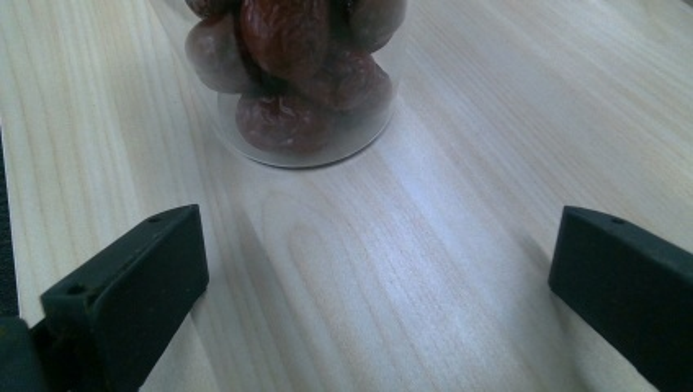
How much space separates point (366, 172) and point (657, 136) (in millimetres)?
99

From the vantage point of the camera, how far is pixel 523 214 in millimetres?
105

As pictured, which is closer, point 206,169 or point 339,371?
point 339,371

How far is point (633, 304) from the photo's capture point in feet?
0.215

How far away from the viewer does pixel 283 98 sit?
9.2 centimetres

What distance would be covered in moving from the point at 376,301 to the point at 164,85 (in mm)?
106

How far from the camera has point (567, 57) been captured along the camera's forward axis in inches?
5.31

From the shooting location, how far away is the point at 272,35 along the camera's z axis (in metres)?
0.073

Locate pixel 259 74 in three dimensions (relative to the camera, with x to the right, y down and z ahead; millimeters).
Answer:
(-21, -30, 87)

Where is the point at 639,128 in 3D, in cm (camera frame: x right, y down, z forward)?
(10.0, -2.3, 12.0)

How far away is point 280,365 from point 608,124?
0.129 m

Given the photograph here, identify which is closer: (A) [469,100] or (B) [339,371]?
(B) [339,371]

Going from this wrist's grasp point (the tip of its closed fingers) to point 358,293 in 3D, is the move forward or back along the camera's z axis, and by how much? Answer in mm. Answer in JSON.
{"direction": "back", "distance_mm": 18}

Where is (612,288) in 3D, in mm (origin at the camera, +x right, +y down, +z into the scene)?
(53, 18, 70)

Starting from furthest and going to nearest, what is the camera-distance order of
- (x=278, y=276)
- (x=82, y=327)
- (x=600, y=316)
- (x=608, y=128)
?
(x=608, y=128) → (x=278, y=276) → (x=600, y=316) → (x=82, y=327)

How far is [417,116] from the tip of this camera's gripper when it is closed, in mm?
38

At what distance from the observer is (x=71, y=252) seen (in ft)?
0.326

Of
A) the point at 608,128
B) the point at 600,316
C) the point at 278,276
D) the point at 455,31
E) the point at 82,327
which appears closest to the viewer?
the point at 82,327

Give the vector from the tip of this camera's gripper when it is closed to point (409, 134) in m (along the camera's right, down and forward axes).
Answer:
(0.012, -0.027, 0.006)

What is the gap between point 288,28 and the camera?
0.239 feet

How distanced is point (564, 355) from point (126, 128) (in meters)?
0.146

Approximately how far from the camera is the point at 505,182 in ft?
0.360

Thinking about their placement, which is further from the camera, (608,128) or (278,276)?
(608,128)

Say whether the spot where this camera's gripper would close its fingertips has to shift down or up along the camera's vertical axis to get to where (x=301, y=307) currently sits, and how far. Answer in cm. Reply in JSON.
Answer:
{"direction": "down", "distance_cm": 2.3}

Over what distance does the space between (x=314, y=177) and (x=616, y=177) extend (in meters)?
0.095

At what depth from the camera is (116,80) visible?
0.425 ft

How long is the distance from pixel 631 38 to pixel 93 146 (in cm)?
20.3
